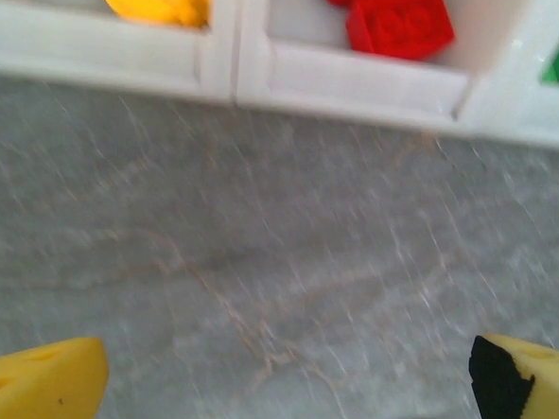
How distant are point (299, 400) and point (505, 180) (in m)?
0.167

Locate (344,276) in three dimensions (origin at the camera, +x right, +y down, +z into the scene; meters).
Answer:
(0.034, 0.035, 0.193)

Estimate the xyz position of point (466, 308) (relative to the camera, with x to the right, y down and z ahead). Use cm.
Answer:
(10.1, 5.3, 19.7)

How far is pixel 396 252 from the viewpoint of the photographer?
19.8 centimetres

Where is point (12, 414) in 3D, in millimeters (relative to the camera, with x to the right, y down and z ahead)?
(-47, 36, 65)

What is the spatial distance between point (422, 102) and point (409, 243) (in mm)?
74

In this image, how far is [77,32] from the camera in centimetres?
15.1

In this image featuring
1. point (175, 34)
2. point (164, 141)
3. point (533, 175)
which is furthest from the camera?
point (533, 175)

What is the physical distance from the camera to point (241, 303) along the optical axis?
0.185 metres

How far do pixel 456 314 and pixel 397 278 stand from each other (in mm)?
37

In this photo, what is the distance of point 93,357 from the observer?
0.293 feet

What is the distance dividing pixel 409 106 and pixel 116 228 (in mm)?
151

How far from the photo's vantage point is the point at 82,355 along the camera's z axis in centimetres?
8.5

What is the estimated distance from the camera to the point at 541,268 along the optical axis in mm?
206

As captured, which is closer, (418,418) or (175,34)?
(175,34)

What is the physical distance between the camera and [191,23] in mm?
168

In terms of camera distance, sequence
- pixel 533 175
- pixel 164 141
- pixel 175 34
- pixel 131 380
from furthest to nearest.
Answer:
pixel 533 175, pixel 164 141, pixel 131 380, pixel 175 34

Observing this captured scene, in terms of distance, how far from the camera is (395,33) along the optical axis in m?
0.192

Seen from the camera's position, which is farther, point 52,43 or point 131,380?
point 131,380

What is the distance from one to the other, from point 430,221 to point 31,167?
209 millimetres

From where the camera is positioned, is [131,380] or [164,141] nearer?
[131,380]

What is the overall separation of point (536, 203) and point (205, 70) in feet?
0.642

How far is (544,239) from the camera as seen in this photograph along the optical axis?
0.209m
